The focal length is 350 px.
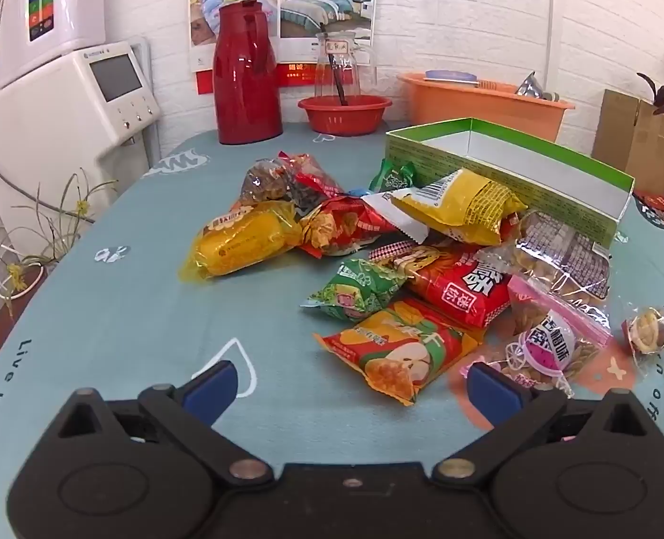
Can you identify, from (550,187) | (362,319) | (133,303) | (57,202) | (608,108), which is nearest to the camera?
(362,319)

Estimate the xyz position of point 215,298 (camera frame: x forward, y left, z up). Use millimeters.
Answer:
(273, 94, -23)

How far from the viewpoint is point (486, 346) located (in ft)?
0.717

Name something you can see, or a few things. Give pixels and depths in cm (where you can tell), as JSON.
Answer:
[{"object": "yellow bag", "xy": [463, 200], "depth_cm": 24.1}, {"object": "red thermos", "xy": [244, 74], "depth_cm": 57.8}, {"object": "empty green box", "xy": [510, 167]}, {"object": "apple-chip packet", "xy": [394, 349], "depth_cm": 18.9}, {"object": "pink seed bag", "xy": [546, 342], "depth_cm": 16.2}, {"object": "orange tub", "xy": [482, 100], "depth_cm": 49.0}]

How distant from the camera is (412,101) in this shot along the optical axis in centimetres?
59.0

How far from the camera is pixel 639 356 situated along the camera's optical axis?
190mm

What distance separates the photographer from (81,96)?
1.532 ft

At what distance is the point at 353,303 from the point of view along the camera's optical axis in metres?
0.223

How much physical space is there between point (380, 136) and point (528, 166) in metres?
0.284

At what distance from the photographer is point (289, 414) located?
188 millimetres

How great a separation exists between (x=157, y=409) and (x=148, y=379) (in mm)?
159

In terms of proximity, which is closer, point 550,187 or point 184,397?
point 184,397

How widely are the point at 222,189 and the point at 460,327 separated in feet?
1.192

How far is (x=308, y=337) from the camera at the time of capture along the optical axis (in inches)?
9.32

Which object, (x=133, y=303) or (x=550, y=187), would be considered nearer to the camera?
(x=133, y=303)

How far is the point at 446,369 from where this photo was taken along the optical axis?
20.2 cm

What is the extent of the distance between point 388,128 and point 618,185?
1.522ft

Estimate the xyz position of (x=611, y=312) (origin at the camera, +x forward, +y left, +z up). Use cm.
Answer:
(23.3, -24.1, -3.5)
